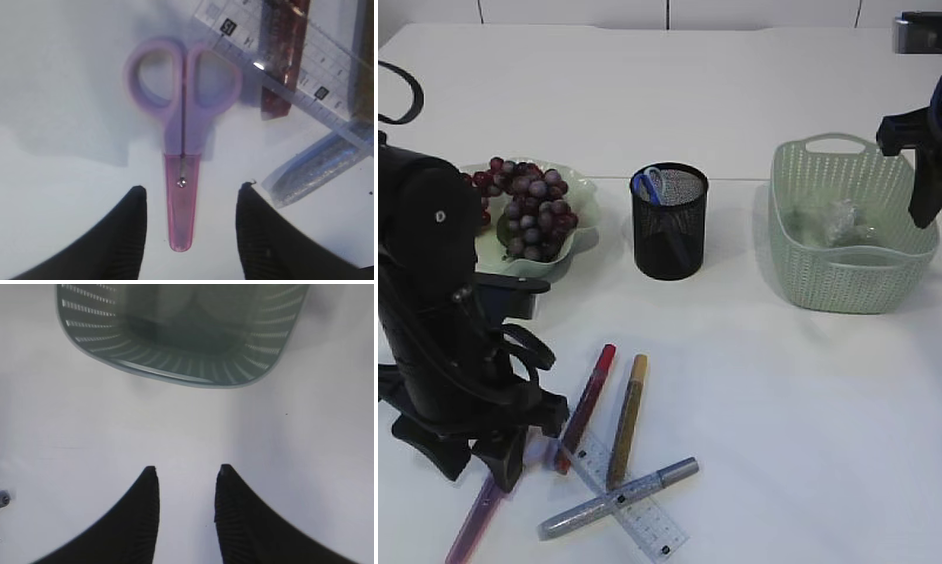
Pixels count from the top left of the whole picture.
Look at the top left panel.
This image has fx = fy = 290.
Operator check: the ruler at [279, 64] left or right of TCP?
right
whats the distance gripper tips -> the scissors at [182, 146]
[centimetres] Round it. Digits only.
3
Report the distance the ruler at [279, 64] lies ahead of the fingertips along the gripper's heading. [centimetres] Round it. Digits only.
2
